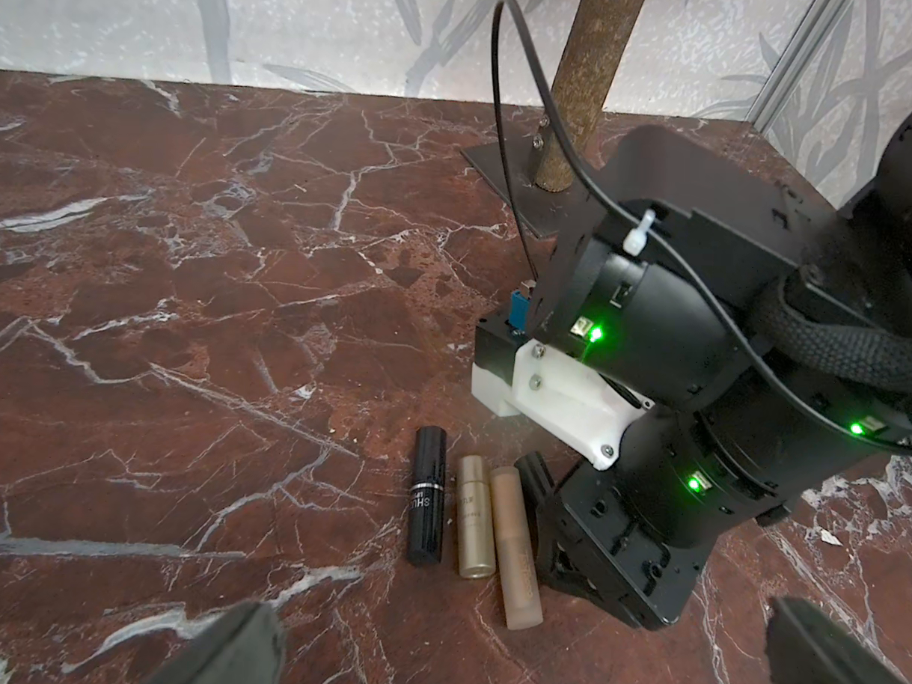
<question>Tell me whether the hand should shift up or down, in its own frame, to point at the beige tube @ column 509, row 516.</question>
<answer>down</answer>
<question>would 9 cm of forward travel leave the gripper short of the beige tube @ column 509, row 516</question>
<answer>yes</answer>
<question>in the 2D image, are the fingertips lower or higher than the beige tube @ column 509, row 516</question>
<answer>lower</answer>
